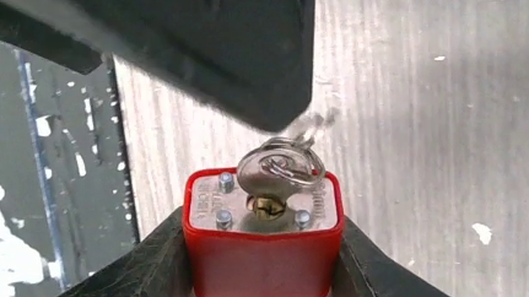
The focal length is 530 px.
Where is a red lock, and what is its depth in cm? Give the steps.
Position in the image: (262, 260)
Edges: (185, 235), (342, 241)
Apparent size = √((342 − 185)² + (241 − 235)²) = 157 px
Actual size ≈ 3.3 cm
Distance = focal length × actual size ÷ apparent size = 530 × 3.3 ÷ 157 = 11.1 cm
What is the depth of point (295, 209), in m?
0.112
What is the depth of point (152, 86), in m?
0.290
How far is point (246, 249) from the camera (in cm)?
11.2
